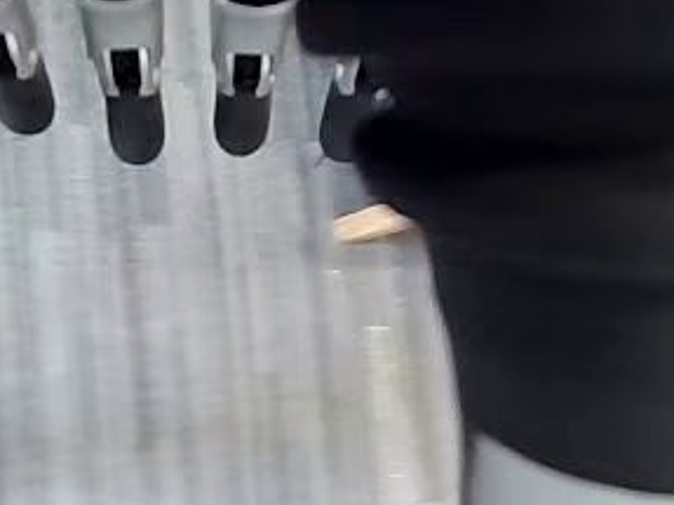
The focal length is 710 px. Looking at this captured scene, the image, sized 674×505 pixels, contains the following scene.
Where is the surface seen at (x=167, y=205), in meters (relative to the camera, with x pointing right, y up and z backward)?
(-0.165, 0.046, -0.675)

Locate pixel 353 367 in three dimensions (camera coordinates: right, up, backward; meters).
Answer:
(0.015, -0.129, -0.809)

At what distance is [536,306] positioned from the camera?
6.6 centimetres

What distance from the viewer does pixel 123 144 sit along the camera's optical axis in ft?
0.579

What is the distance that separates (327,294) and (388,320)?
96 mm

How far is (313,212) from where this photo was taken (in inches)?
31.37

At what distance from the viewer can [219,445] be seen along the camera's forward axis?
26.87 inches

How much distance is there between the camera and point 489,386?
72 mm

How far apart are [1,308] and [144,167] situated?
194 mm

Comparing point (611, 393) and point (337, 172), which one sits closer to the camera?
point (611, 393)

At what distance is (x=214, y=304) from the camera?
2.290 ft

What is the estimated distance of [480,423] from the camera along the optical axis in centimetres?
7.5

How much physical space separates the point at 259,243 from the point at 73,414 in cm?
26.1

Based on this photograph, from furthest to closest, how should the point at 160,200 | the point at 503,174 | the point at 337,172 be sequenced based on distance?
the point at 337,172 > the point at 160,200 > the point at 503,174

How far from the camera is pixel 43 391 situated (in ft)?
1.877

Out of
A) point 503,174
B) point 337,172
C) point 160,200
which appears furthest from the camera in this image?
point 337,172

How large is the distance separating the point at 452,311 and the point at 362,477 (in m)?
0.762

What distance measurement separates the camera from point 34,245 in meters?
0.582

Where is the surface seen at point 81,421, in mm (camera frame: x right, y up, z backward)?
(-224, -149, -592)

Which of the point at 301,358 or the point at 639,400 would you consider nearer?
the point at 639,400

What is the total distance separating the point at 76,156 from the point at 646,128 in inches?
24.57

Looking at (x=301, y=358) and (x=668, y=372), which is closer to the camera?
(x=668, y=372)

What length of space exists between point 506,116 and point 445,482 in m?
0.879
